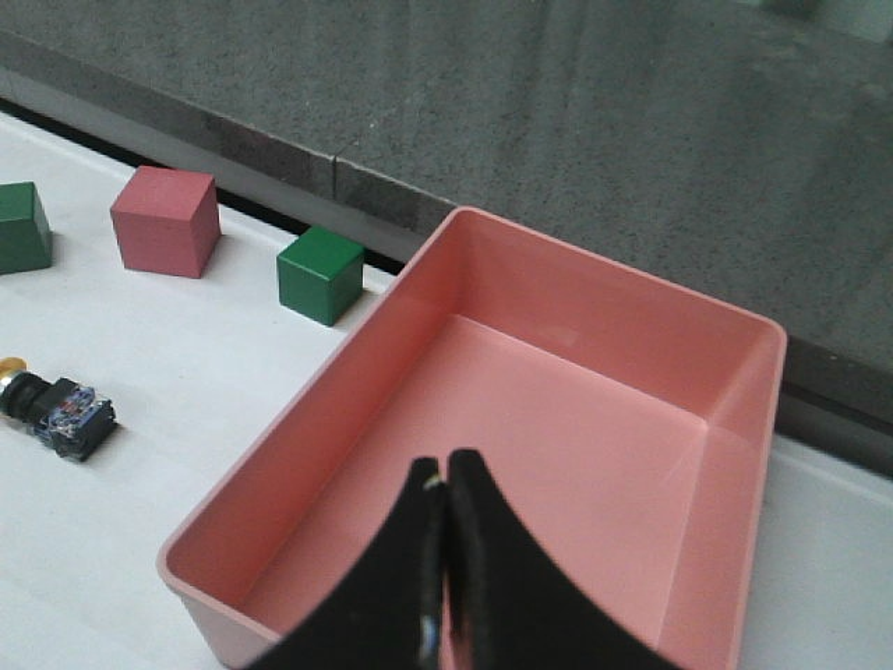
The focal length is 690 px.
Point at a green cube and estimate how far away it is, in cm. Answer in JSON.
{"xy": [321, 265], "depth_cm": 51.0}
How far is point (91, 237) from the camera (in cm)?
57.0
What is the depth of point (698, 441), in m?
0.495
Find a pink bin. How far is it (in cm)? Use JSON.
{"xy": [611, 391], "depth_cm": 51.7}
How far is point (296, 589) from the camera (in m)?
0.380
